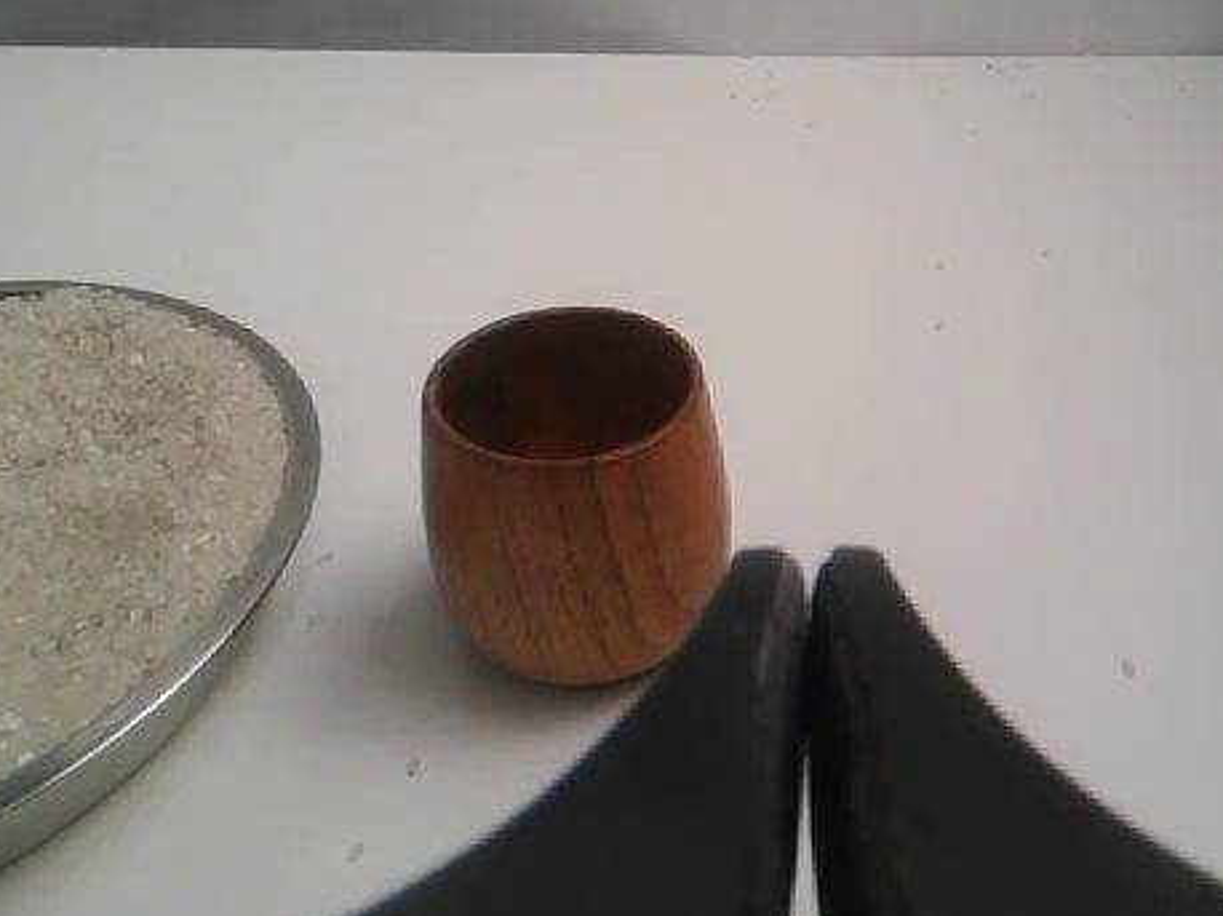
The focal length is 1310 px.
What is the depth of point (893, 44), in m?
0.724
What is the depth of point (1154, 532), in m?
0.398
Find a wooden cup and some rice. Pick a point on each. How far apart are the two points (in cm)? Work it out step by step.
Wooden cup: pixel (572, 471), depth ≈ 30.0 cm
Rice: pixel (110, 436), depth ≈ 38.3 cm
Gap across the image ≈ 14.6 cm
Depth gap = 38.3 − 30.0 = 8.3 cm
Distance = √(gap across the image² + depth gap²) = √(14.6² + 8.3²) = 16.8 cm
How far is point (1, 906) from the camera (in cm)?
28.9
